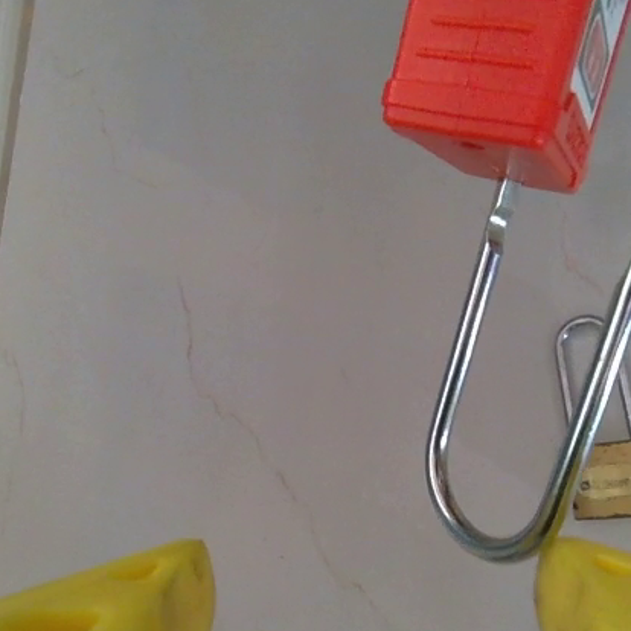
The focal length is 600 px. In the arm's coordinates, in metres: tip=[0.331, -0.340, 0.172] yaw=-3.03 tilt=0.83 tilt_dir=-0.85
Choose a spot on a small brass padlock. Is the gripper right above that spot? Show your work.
Small brass padlock: pixel (618, 482)
Going straight down, the gripper lands at: (586, 512)
Gap right in the picture: about 0.011 m
Gap up in the picture: about 0.010 m
Picture right, in the arm's axes = (cos(yaw), sin(yaw)) = (cos(-3.03), sin(-3.03)) = (-0.994, -0.111)
Picture up, in the arm's axes = (-sin(yaw), cos(yaw)) = (0.111, -0.994)
Move = gap right * picture right + gap up * picture up = 0.011 * (-0.994, -0.111) + 0.010 * (0.111, -0.994) = (-0.010, -0.011) m
Target = tip + move = (0.331, -0.340) + (-0.010, -0.011) = (0.321, -0.351) m
Distance to move = sqrt((-0.010)^2 + (-0.011)^2) = 0.015 m
Lined up (within 0.02 m)? 0.015 < 0.02, so yes
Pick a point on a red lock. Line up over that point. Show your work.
Red lock: pixel (500, 81)
Going straight down, the gripper lands at: (586, 512)
Gap right in the picture: about 0.034 m (as if seen from straight overhead; perspective puts the point's pixel left of the landing spot)
Gap up in the picture: about 0.056 m
Picture right, in the arm's axes = (cos(yaw), sin(yaw)) = (cos(-3.03), sin(-3.03)) = (-0.994, -0.111)
Picture up, in the arm's axes = (-sin(yaw), cos(yaw)) = (0.111, -0.994)
Move = gap right * picture right + gap up * picture up = 0.034 * (-0.994, -0.111) + 0.056 * (0.111, -0.994) = (-0.028, -0.059) m
Target = tip + move = (0.331, -0.340) + (-0.028, -0.059) = (0.303, -0.399) m
Distance to move = sqrt((-0.028)^2 + (-0.059)^2) = 0.065 m
Lined up to begin with (within 0.02 m)? 0.065 >= 0.02, so no
